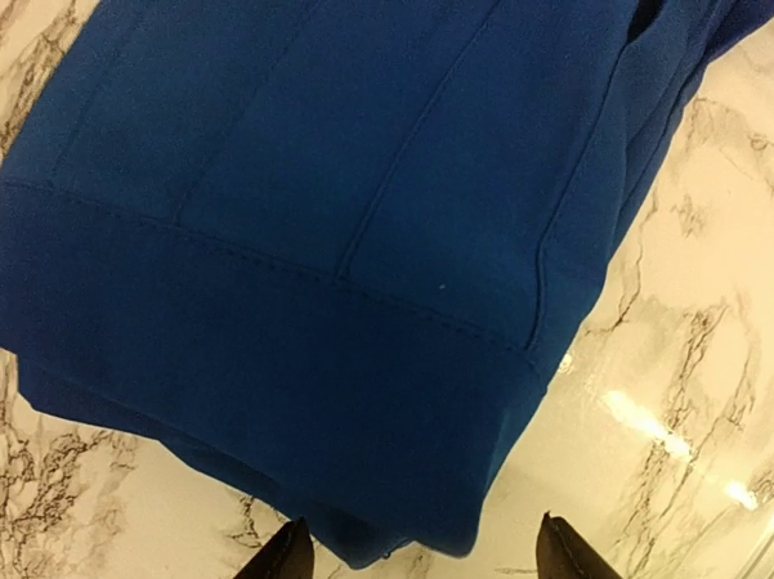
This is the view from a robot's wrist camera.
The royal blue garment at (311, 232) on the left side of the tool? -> Yep
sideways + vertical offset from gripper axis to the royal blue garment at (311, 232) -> Left by 1.2 in, up by 2.4 in
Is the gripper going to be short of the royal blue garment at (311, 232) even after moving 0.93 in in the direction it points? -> Yep
